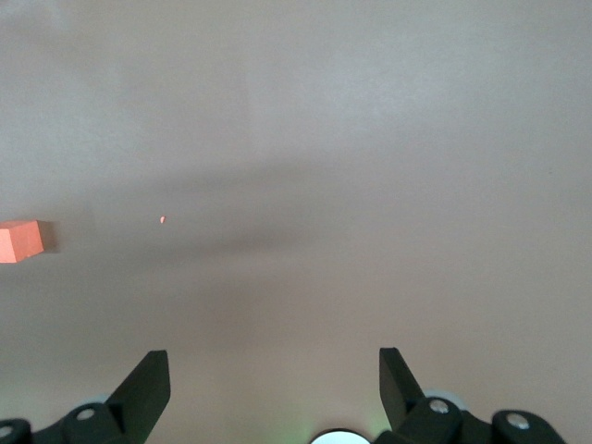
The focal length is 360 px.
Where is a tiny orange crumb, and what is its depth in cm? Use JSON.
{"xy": [163, 219], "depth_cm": 63.1}
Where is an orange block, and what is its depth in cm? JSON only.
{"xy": [21, 241], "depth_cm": 60.7}
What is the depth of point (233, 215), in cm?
62.0
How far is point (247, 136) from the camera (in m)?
0.583
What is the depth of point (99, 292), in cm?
67.9
